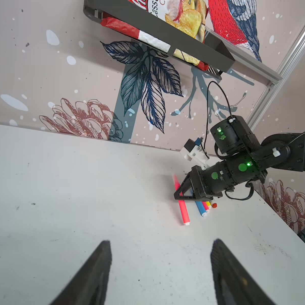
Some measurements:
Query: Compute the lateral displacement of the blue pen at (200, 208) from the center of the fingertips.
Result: right: 123 millimetres
